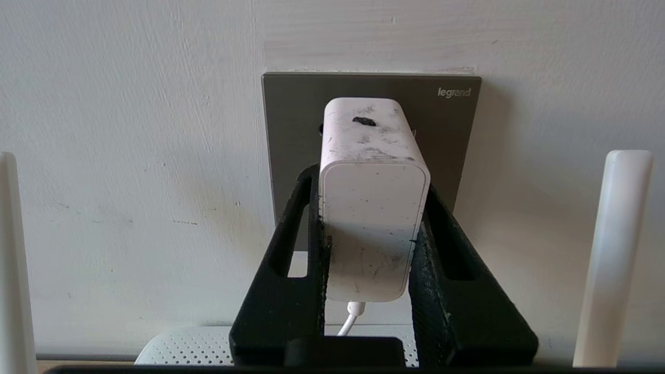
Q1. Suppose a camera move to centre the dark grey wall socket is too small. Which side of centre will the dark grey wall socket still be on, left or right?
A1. Right.

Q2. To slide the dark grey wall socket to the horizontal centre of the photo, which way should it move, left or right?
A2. Left.

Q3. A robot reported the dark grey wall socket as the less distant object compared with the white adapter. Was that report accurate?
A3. No.

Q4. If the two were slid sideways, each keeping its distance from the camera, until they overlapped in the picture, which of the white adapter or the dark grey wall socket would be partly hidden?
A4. The dark grey wall socket.

